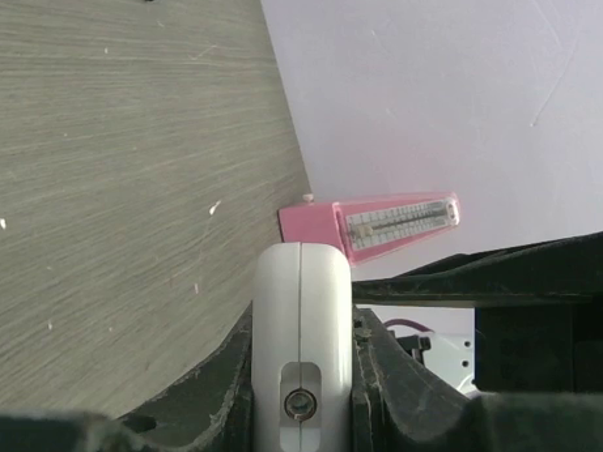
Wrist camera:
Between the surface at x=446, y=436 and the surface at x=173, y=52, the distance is 0.52m.
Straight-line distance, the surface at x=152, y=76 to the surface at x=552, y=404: 0.48m.
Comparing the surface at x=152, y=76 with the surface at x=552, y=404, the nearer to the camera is the surface at x=552, y=404.
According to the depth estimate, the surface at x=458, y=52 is 0.73m from the camera.
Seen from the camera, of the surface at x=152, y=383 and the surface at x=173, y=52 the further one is the surface at x=173, y=52.
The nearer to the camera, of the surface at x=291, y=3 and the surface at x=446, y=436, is the surface at x=446, y=436.
